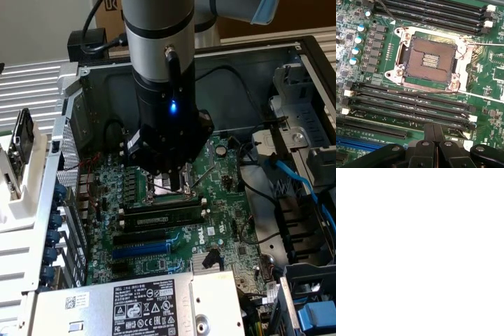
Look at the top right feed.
The processor socket at x=428, y=57 is roughly 58 mm across.
